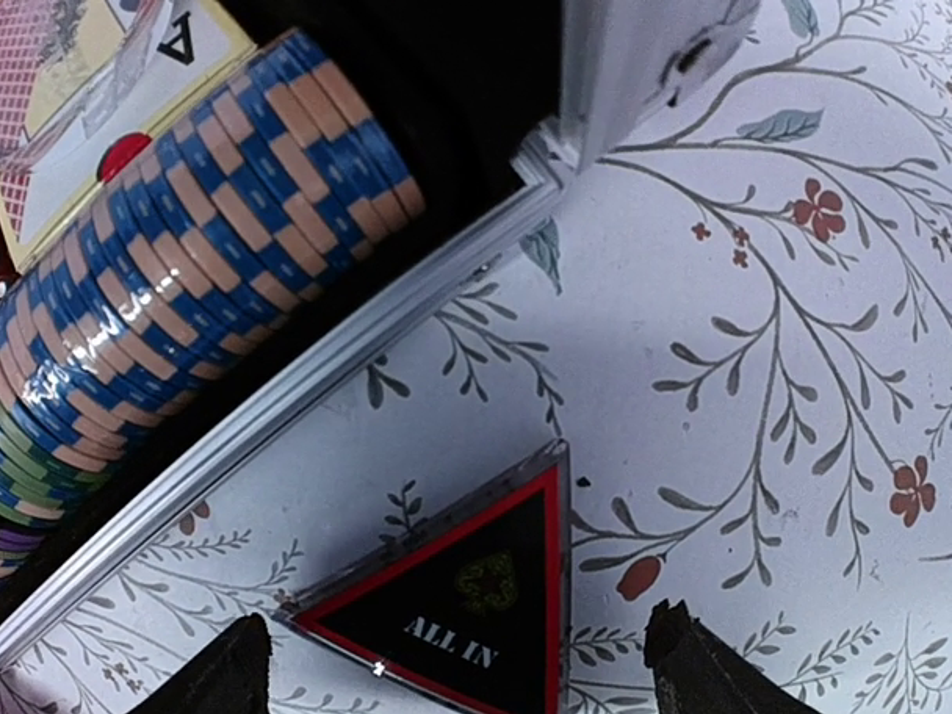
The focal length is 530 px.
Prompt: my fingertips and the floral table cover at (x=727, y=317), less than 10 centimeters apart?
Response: Yes.

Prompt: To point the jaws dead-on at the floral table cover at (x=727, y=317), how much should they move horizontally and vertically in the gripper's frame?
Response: 5.7 centimeters to the right and 5.4 centimeters up.

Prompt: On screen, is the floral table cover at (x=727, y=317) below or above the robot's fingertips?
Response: Above.

